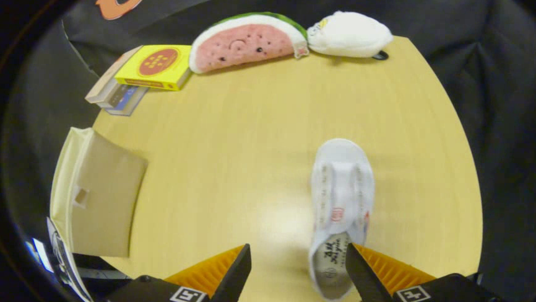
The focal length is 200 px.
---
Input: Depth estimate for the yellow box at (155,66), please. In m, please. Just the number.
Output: 0.473
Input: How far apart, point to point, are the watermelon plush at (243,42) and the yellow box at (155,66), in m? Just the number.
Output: 0.298
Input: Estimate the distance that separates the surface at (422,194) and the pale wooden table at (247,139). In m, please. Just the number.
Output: 0.309
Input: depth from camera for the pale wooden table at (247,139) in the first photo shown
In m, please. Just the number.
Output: 0.353
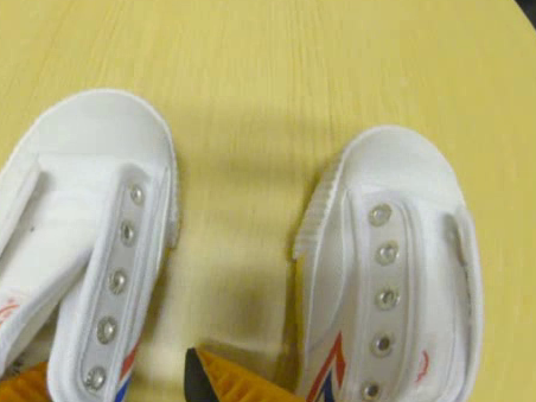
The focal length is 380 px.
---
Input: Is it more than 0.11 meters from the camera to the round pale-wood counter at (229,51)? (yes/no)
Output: Yes
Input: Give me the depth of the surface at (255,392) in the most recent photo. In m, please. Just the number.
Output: 0.111
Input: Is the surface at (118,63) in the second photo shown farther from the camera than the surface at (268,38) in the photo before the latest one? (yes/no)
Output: No
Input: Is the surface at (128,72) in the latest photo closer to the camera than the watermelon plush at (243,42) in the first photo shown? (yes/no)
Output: Yes
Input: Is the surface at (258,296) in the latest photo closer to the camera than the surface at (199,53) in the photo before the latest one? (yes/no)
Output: Yes
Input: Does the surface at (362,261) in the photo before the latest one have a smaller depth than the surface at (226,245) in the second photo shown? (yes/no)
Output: Yes
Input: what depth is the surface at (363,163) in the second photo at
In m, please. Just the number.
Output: 0.167
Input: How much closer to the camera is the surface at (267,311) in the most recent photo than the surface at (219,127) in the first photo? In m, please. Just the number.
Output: 0.209
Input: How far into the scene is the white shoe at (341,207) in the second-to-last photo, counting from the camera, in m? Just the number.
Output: 0.199
